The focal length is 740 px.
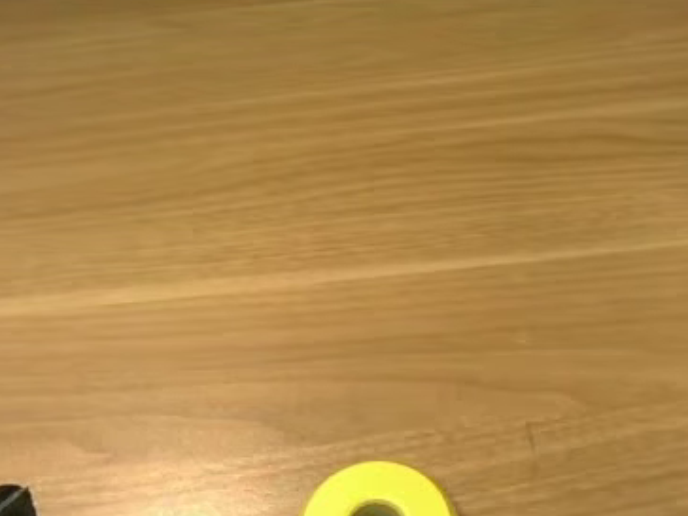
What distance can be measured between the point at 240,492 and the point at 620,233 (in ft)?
0.637

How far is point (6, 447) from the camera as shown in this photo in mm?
260

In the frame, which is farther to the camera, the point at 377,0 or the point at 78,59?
the point at 377,0

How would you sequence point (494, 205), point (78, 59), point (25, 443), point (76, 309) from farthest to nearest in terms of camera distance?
point (78, 59) → point (494, 205) → point (76, 309) → point (25, 443)

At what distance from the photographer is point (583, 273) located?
0.302 meters

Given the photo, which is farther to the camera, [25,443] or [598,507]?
[25,443]

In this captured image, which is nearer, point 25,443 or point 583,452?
point 583,452

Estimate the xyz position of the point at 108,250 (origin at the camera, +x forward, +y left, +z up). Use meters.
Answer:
(0.337, 0.105, 0.003)

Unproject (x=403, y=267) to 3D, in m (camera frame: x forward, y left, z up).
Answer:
(0.313, -0.025, -0.004)

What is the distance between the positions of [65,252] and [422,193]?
0.541 feet

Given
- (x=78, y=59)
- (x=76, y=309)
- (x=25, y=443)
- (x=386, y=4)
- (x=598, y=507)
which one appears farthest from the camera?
(x=386, y=4)

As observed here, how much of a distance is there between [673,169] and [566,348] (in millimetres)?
133

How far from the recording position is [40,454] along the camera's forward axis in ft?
0.842

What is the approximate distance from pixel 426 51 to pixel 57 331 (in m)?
0.277

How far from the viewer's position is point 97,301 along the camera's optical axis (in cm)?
31.2

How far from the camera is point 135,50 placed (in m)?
0.487

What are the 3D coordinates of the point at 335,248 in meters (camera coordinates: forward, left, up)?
(0.326, 0.003, 0.004)

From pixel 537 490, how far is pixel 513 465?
0.45 inches

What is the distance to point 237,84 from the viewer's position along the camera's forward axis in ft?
1.459

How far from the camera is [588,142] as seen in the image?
37.2 centimetres

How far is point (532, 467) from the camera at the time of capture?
0.774 feet

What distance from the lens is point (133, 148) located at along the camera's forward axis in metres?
0.400

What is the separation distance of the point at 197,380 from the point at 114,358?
37 millimetres
